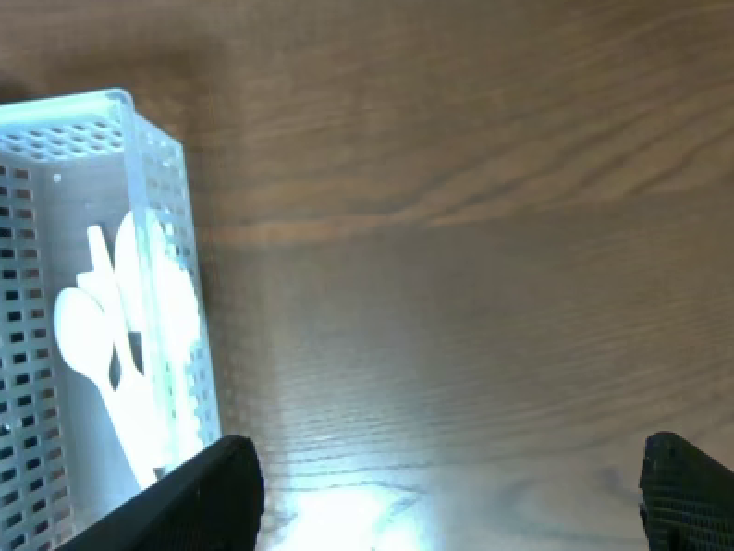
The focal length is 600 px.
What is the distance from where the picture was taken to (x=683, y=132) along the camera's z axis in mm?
384

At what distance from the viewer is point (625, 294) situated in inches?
15.36

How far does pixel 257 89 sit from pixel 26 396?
0.250 metres

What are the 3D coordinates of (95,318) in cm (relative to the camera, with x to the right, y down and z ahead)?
(-18.1, 2.9, 42.9)

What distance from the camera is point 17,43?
0.446 m

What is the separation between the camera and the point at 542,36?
1.299ft

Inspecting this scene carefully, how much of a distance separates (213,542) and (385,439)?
1.119 feet

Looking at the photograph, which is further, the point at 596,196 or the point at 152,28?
the point at 152,28

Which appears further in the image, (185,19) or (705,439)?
(185,19)

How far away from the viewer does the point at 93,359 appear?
0.428m

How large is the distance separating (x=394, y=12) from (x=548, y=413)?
0.295 meters

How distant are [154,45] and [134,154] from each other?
128 mm

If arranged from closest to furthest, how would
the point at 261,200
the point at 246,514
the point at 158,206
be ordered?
the point at 246,514 < the point at 158,206 < the point at 261,200

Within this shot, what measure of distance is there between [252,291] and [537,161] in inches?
8.44

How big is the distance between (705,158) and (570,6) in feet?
0.457

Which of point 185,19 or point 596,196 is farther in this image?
point 185,19

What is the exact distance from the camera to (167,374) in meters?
0.354

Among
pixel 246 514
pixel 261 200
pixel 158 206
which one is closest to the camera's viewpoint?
pixel 246 514

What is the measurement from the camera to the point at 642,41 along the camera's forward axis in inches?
15.22

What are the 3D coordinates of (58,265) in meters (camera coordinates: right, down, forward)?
(-0.210, -0.007, 0.439)

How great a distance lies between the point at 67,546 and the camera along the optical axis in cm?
6.5

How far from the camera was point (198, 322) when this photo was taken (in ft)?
1.359

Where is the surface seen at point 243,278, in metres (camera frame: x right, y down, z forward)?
(-0.083, 0.002, 0.426)
